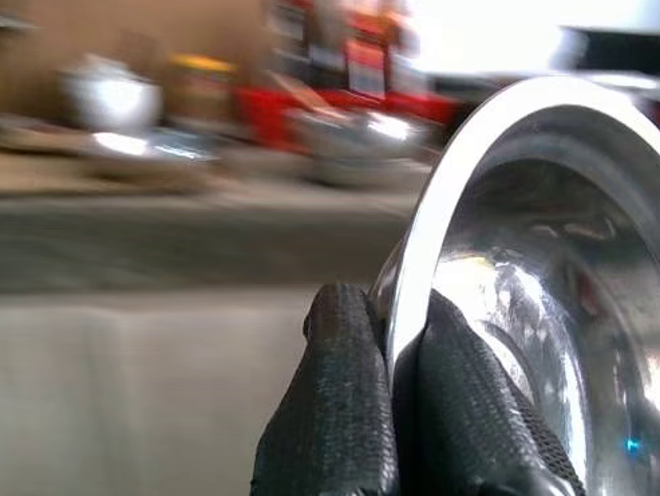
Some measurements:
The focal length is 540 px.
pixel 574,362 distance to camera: 16.6cm.
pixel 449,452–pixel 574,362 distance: 12.1cm.
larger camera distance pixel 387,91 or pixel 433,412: Pixel 387,91.
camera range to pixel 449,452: 6.3cm.
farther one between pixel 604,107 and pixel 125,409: Pixel 125,409.
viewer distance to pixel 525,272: 16.1cm.
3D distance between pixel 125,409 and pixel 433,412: 51.6cm.
